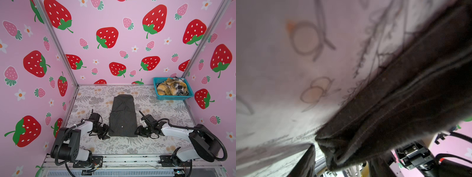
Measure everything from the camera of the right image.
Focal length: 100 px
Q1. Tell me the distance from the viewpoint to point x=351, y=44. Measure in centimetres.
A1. Roughly 3.2 centimetres

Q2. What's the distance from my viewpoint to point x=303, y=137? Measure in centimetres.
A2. Roughly 6.1 centimetres

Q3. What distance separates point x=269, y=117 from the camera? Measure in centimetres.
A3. Roughly 3.1 centimetres

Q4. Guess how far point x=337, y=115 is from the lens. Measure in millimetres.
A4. Roughly 66 millimetres

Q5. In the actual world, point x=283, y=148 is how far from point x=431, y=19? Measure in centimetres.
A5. Roughly 10.1 centimetres

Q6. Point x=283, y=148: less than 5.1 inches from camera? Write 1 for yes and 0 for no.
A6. 1

